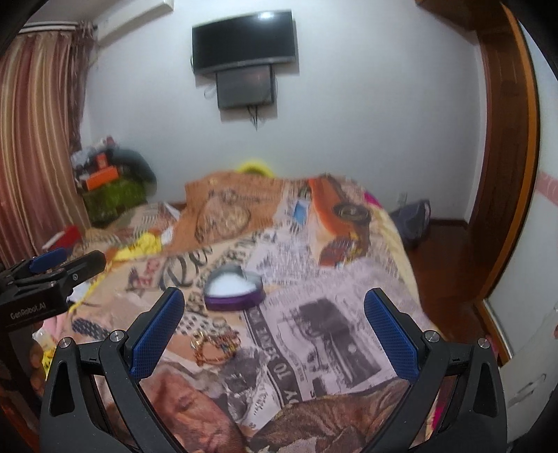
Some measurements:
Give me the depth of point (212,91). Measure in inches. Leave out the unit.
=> 50.9
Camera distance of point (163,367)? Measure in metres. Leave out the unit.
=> 0.201
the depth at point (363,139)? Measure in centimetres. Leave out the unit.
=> 136.4
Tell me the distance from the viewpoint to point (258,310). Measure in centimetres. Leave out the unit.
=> 33.1
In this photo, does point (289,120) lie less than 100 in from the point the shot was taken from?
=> Yes.
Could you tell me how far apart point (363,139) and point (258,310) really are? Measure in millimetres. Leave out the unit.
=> 1468
